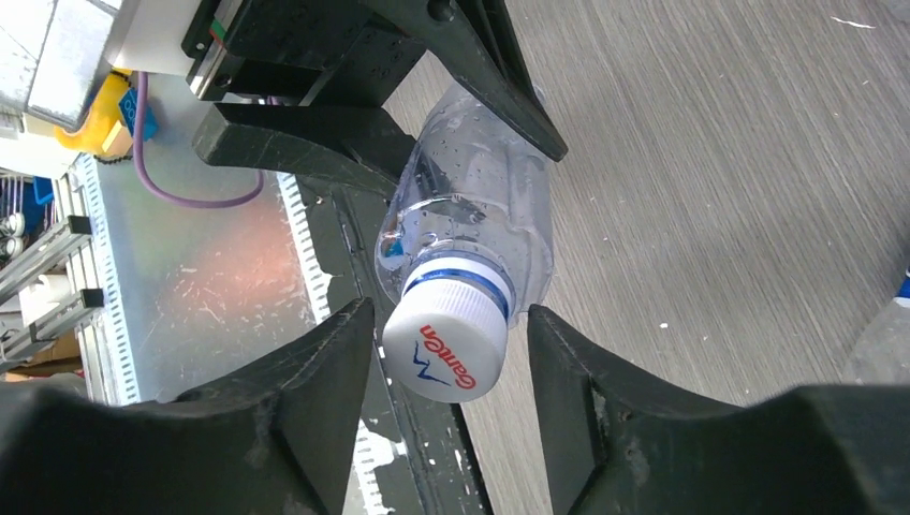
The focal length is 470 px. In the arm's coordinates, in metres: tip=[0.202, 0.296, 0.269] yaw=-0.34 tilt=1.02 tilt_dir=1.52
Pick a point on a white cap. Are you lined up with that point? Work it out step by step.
White cap: at (446, 327)
Spot straight below the gripper: (448, 311)
Gap right in the picture ≈ 0.016 m
Gap up in the picture ≈ -0.002 m
Picture right, in the arm's axes = (cos(yaw), sin(yaw)) = (cos(-0.34), sin(-0.34)) = (0.943, -0.333)
Picture up, in the arm's axes = (-sin(yaw), cos(yaw)) = (0.333, 0.943)
Move = gap right * picture right + gap up * picture up = 0.016 * (0.943, -0.333) + (-0.002) * (0.333, 0.943) = (0.014, -0.007) m
New position = tip + move = (0.202, 0.296) + (0.014, -0.007) = (0.216, 0.289) m
Length of the move = sqrt(0.014^2 + (-0.007)^2) = 0.016 m
Lined up (within 0.02 m)? 0.016 < 0.02, so yes
